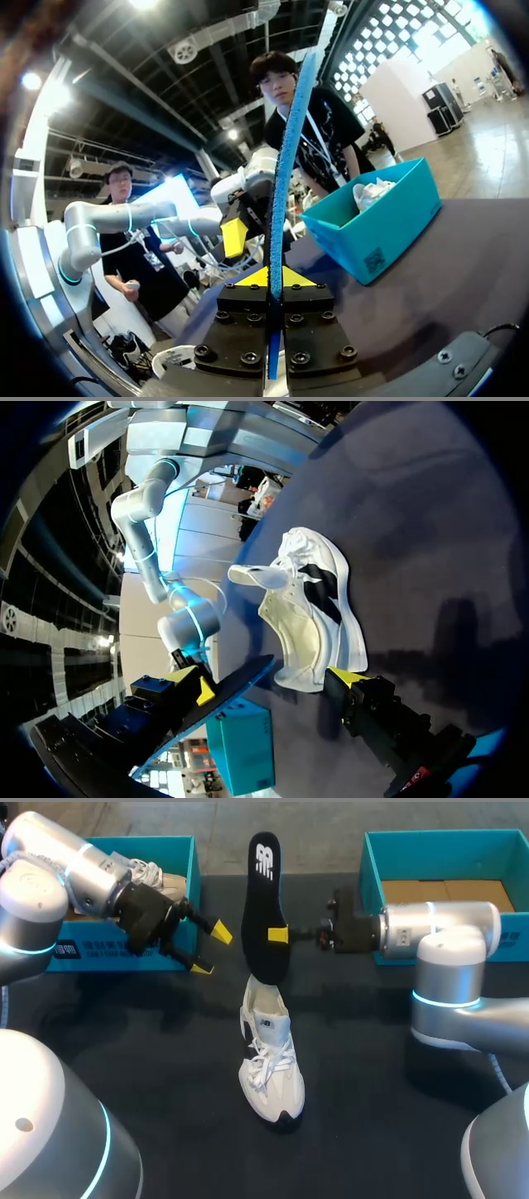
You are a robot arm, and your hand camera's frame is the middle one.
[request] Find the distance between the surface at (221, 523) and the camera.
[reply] 259 cm.
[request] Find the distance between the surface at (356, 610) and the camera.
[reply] 23 cm.
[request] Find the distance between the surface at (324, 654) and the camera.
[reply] 19 cm.
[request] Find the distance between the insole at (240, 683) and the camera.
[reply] 17 cm.
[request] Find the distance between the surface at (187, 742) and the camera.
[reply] 275 cm.
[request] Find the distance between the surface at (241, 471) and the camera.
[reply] 203 cm.
